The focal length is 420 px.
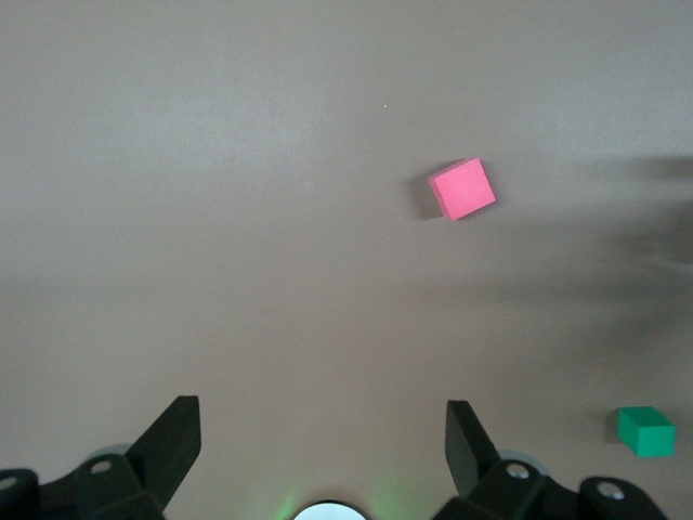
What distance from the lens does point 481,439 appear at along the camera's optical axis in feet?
0.398

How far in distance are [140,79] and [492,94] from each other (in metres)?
0.478

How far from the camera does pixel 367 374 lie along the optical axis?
2.137 feet

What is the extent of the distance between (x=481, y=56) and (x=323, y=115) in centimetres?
22.0

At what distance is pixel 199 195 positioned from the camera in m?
0.603

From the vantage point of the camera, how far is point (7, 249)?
63.5 centimetres

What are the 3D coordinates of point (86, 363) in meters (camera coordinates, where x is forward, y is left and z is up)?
(0.672, 0.426, -0.159)

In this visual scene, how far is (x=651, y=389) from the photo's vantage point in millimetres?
634

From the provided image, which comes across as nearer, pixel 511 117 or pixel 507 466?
pixel 507 466

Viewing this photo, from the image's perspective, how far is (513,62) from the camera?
543 millimetres

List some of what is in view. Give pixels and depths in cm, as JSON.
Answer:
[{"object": "red cube", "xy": [461, 189], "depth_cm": 52.5}, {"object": "green cube", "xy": [645, 431], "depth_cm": 59.7}]

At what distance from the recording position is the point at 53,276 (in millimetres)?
641

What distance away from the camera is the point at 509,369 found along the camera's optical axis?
2.092 ft

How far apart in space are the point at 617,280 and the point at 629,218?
0.089 metres

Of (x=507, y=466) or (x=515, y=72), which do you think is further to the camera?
(x=515, y=72)

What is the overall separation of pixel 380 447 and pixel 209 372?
30.1cm

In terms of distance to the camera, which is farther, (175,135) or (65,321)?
(65,321)

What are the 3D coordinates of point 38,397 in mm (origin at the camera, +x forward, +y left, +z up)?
(689, 516, -219)
